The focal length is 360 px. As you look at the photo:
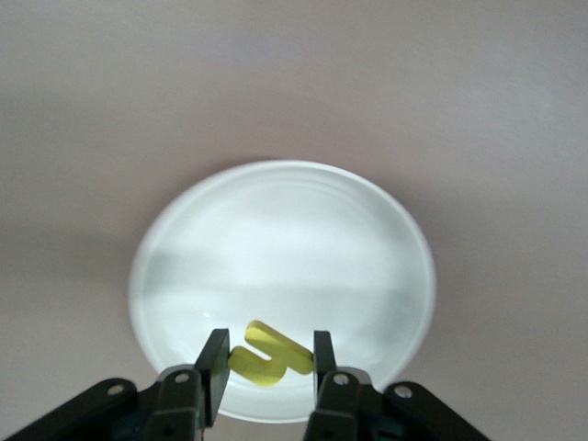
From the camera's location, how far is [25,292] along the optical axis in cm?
24.2

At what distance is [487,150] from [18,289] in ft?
1.094

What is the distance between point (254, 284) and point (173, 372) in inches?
5.24

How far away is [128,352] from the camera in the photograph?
26.4cm

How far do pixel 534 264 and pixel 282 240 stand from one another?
7.70 inches

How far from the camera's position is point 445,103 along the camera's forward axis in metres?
0.228

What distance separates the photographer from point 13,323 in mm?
248

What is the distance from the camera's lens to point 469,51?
8.63 inches

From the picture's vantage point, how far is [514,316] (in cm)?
28.5

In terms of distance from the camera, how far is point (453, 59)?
22.0 cm

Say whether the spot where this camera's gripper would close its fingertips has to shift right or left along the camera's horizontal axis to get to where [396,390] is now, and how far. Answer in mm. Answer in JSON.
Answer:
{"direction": "right", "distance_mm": 42}

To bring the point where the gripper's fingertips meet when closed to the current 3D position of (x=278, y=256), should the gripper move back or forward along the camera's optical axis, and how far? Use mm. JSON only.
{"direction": "forward", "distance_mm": 83}

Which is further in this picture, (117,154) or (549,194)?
(549,194)

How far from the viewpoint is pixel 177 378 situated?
11.6 centimetres

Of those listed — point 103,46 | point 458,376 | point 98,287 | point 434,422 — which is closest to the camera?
point 434,422

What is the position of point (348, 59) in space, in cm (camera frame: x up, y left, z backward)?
(9.9, -3.2, -21.4)

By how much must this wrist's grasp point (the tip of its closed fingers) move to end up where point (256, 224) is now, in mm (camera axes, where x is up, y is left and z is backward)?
(58, 16, -73)

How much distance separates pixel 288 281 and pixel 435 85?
161 millimetres

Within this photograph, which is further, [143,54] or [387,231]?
[387,231]

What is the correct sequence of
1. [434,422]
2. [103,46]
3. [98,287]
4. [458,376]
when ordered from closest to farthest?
[434,422]
[103,46]
[98,287]
[458,376]

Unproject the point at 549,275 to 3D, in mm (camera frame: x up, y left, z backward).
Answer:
(-42, -199, -276)

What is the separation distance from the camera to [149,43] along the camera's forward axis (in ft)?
0.662

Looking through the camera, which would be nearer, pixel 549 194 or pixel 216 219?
pixel 216 219

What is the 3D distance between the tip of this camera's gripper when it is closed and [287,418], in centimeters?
14.2

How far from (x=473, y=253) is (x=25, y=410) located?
0.361 metres

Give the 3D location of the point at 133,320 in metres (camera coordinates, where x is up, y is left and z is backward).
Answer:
(-0.064, 0.107, -0.232)

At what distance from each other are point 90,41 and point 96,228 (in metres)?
0.112
